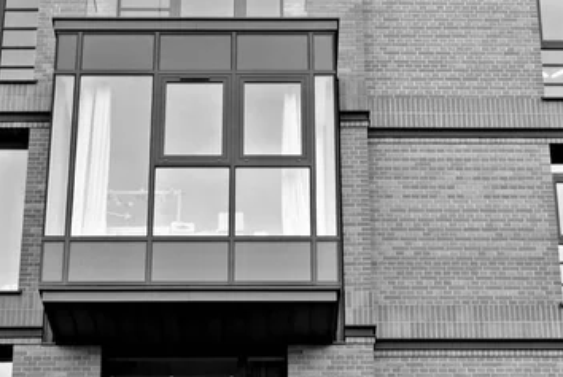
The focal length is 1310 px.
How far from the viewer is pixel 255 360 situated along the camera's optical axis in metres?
15.8

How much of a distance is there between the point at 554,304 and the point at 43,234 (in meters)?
6.28

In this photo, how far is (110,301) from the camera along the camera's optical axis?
49.0 feet

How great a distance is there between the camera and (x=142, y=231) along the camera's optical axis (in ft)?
50.1

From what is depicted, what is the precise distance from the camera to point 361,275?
52.7 feet

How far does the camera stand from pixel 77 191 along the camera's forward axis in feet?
50.9

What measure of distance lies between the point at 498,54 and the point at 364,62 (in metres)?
1.82

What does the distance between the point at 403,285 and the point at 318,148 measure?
2.07 metres

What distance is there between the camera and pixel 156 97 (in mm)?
16018

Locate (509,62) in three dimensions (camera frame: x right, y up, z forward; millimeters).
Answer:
(3063, 1685, 17662)

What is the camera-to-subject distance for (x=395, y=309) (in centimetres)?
1614

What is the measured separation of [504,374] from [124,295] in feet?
15.5

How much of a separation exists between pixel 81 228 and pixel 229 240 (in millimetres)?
1743

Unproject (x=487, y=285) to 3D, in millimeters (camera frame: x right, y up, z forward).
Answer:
(2570, -1209, 16316)

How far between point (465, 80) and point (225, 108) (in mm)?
3561

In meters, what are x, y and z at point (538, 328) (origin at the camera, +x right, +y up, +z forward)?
(3.15, -1.72, 16.02)

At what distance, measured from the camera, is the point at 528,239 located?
54.3 feet

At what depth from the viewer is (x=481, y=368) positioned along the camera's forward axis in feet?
52.1
